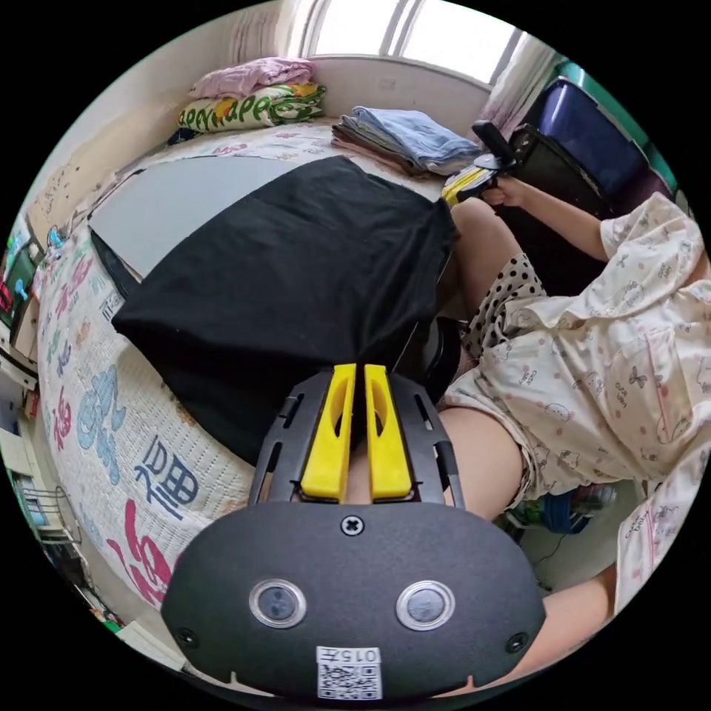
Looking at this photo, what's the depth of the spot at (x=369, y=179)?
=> 496 millimetres.
